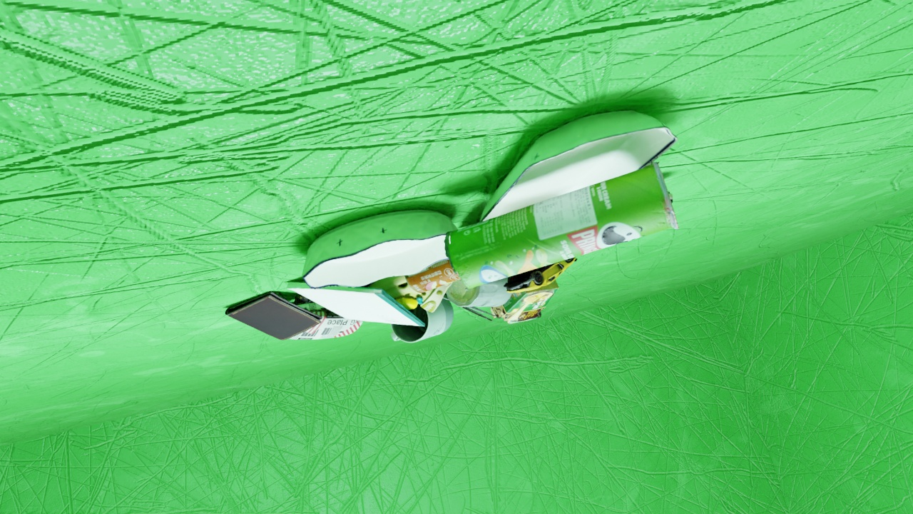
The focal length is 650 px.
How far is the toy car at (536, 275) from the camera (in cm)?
111.6
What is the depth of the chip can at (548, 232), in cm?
69.6
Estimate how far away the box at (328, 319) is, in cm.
116.6
